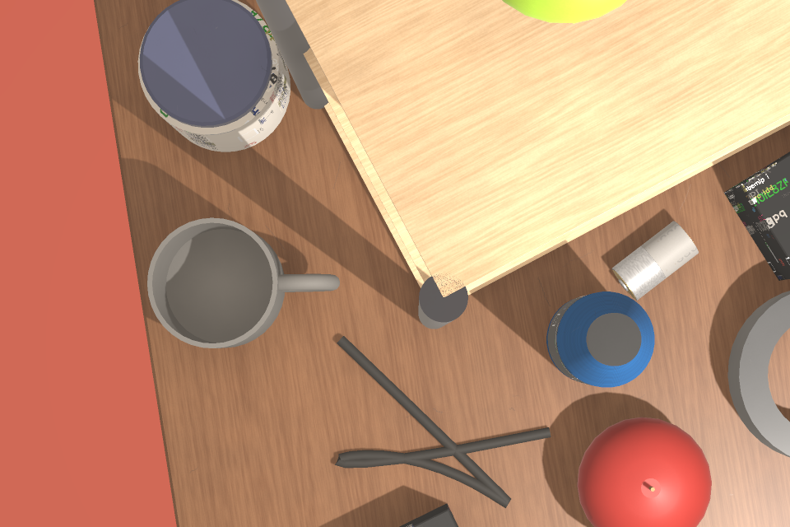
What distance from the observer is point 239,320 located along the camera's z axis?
1.373 meters

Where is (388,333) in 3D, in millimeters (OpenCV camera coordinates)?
(-4, 45, 1376)

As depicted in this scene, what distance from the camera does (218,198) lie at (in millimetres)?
1380

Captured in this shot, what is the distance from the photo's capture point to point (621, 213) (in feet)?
4.493

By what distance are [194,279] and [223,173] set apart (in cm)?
7.1

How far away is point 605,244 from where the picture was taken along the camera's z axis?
137.7 cm

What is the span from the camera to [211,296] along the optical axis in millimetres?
1374

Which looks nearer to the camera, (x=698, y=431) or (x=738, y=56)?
(x=738, y=56)

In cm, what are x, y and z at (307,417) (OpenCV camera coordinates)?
(-5.6, 9.9, 137.5)

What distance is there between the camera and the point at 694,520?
1310 millimetres

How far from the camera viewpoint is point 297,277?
131.1cm

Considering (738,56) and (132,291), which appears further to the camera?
(132,291)

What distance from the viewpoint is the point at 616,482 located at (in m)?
1.299

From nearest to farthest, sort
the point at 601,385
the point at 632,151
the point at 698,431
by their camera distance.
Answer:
the point at 632,151 < the point at 601,385 < the point at 698,431

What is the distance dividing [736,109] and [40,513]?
1.377 metres

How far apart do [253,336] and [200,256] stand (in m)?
0.078

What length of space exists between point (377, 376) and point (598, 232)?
0.170 m

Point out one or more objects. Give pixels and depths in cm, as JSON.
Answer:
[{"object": "jar", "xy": [215, 73], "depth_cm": 124.0}]
